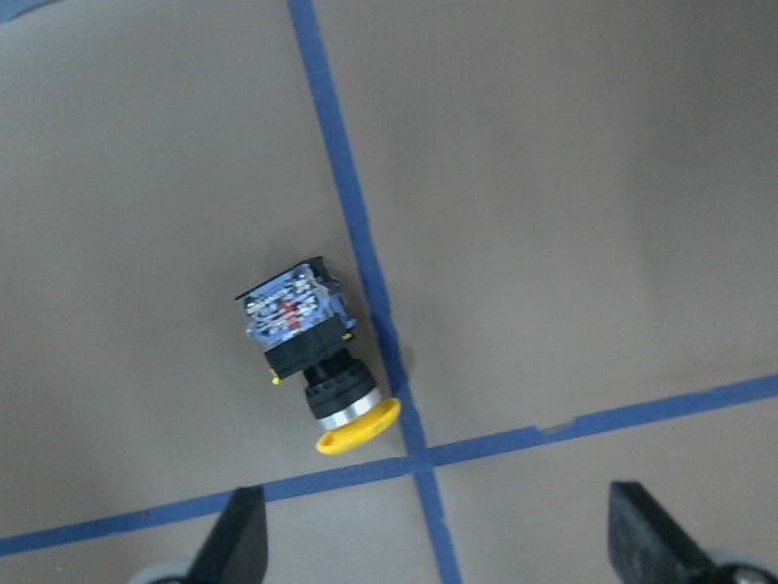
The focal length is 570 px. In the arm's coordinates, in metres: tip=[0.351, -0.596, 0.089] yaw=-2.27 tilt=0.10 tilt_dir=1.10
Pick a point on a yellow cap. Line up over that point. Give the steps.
Yellow cap: pixel (360, 431)
Spot straight below the gripper: (439, 397)
Offset right in the image ≈ -0.030 m
Offset up in the image ≈ -0.003 m
Image right, in the arm's axes = (cos(yaw), sin(yaw)) = (cos(-2.27), sin(-2.27)) = (-0.644, -0.765)
Image up, in the arm's axes = (-sin(yaw), cos(yaw)) = (0.765, -0.644)
Move = offset right × image right + offset up × image up = -0.030 × (-0.644, -0.765) + (-0.003) × (0.765, -0.644) = (0.017, 0.025) m
Target = tip + move = (0.351, -0.596) + (0.017, 0.025) = (0.368, -0.571) m
Distance to move = √(0.017² + 0.025²) = 0.030 m
Lined up before the move (within 0.02 m)? 0.030 ≥ 0.02, so no
